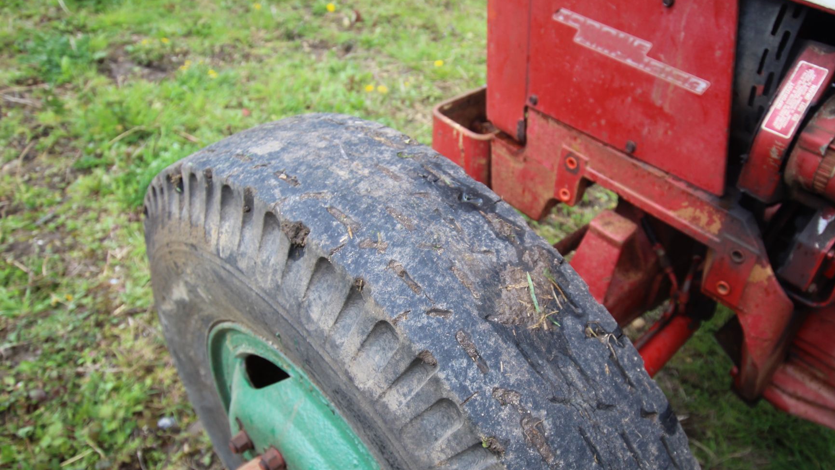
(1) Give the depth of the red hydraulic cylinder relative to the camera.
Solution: 1.61 meters.
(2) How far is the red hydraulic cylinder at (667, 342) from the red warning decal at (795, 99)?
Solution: 0.56 meters.
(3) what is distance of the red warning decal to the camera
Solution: 1.21 meters.
